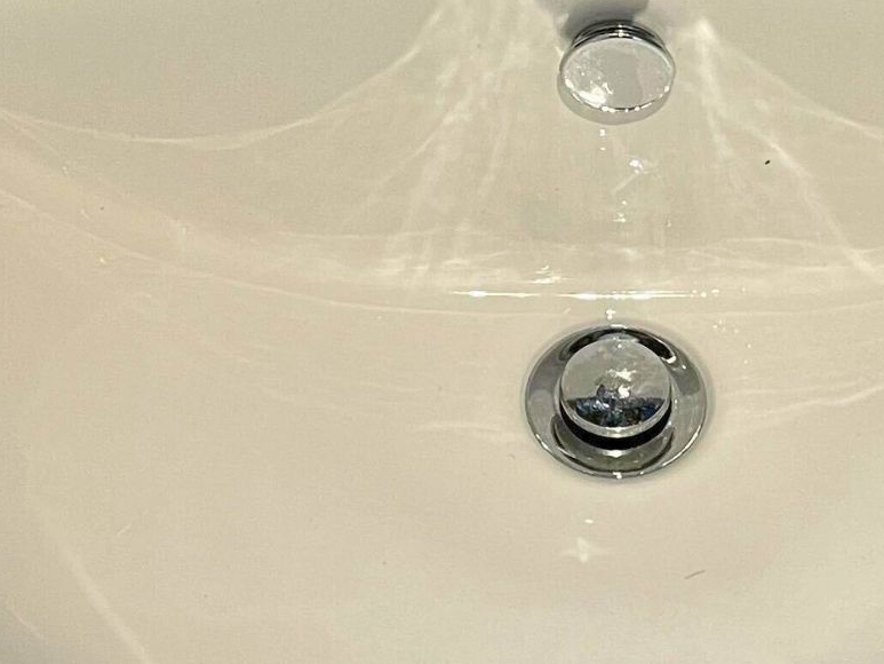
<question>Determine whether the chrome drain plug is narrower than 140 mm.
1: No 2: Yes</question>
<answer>2</answer>
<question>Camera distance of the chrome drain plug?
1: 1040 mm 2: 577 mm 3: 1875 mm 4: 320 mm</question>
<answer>1</answer>
